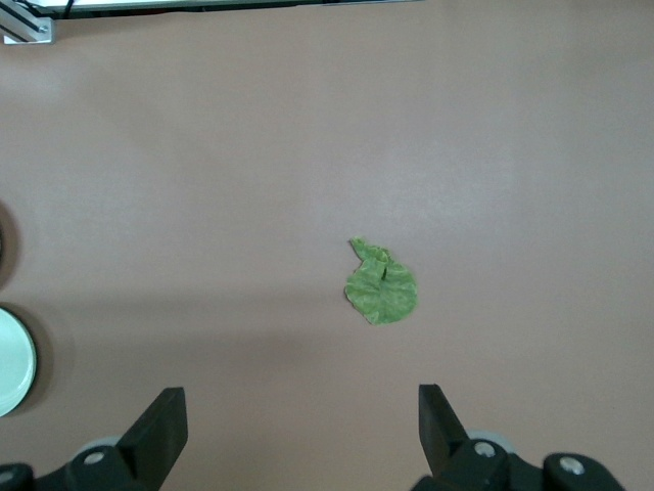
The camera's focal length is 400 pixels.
Where along the depth axis is the point at (439, 61), counting from the camera (m)? Return JSON.
Answer:
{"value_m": 0.607}
What is the Euclidean distance between the point at (466, 194) and the point at (394, 28) (m)? Return JSON.
Answer:
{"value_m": 0.281}
closer to camera: the point at (464, 455) or the point at (317, 238)? Return JSON.
Answer:
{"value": "point at (464, 455)"}
If you measured straight from the point at (439, 61) to the point at (87, 52) with a ruler, what would you get (m)? Return JSON.
Answer:
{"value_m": 0.569}
1 m: is the point at (466, 194) farther than that from the camera? Return JSON.
Answer:
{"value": false}
